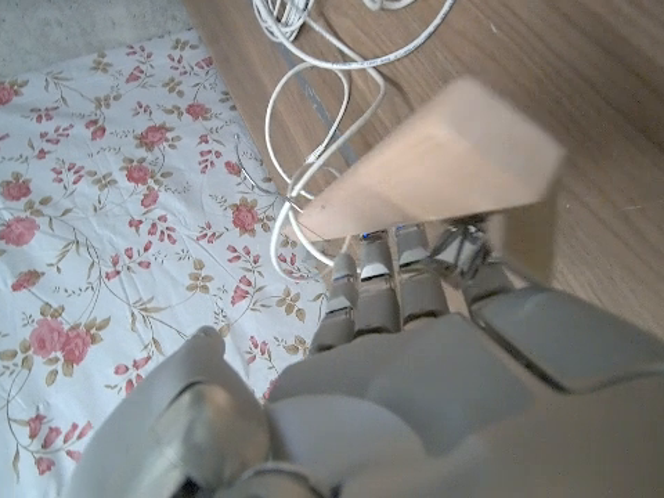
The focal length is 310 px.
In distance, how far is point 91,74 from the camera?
0.70 m

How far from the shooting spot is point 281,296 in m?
0.59

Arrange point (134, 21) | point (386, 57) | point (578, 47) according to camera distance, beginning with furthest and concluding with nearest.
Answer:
1. point (134, 21)
2. point (386, 57)
3. point (578, 47)

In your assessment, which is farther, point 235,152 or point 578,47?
point 235,152

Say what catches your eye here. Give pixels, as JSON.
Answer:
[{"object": "cable", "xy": [310, 132]}]

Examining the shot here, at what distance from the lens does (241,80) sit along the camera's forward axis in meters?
0.64

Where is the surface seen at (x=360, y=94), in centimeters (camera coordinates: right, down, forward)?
(2.9, -15.7, 35.2)

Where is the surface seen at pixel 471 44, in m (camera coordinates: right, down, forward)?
(0.097, -0.134, 0.238)

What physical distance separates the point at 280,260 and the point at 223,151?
0.29 meters

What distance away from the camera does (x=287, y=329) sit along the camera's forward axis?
1.851 feet

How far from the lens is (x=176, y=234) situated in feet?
1.93

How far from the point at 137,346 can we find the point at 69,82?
24.82 inches

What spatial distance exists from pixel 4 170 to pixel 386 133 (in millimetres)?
748

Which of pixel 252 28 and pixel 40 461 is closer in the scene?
pixel 40 461

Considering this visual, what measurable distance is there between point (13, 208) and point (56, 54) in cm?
48.2

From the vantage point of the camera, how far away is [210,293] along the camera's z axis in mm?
554

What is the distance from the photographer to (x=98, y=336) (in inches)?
18.64

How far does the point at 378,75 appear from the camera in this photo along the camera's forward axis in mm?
317
